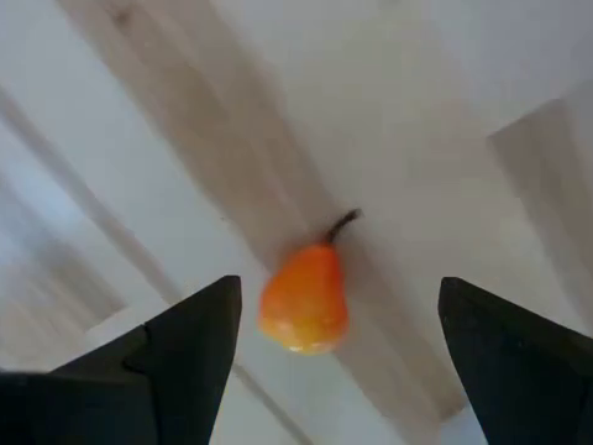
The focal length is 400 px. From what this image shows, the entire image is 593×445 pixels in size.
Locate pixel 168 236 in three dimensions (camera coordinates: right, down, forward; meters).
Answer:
(-0.047, 0.005, 0.149)

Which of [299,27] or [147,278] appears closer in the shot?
[299,27]

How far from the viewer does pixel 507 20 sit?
0.363 feet

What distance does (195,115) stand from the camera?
0.13 meters

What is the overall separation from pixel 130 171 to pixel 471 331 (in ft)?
0.39

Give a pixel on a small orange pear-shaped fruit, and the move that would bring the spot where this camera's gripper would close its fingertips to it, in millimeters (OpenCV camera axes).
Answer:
(307,297), offset (-9, 5, 19)

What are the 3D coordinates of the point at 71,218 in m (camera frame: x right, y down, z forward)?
(-0.084, -0.002, 0.150)

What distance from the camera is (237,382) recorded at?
0.573 feet

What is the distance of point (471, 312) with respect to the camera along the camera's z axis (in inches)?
3.45

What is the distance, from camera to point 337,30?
0.12m

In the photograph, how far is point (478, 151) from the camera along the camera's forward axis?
12.6 cm

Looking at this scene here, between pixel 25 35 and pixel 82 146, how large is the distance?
36mm

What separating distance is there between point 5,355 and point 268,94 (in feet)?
0.55

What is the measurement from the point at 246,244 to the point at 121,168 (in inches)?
1.99

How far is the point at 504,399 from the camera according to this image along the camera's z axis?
7.6cm

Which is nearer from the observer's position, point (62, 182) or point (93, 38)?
point (93, 38)

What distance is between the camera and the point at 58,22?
123 millimetres

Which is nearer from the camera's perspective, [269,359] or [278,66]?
[278,66]
